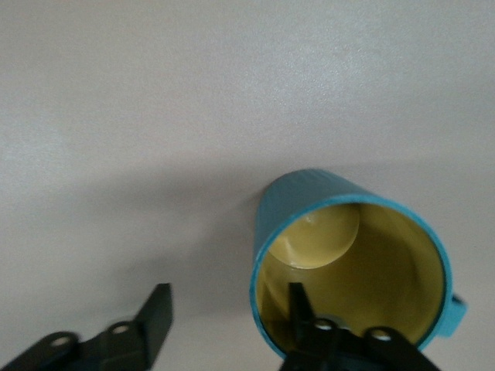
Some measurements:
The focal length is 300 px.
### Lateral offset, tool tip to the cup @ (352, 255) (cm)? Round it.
Right by 8 centimeters.

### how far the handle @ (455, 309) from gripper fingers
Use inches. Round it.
6 inches.

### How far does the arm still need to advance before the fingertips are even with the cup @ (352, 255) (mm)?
32 millimeters.

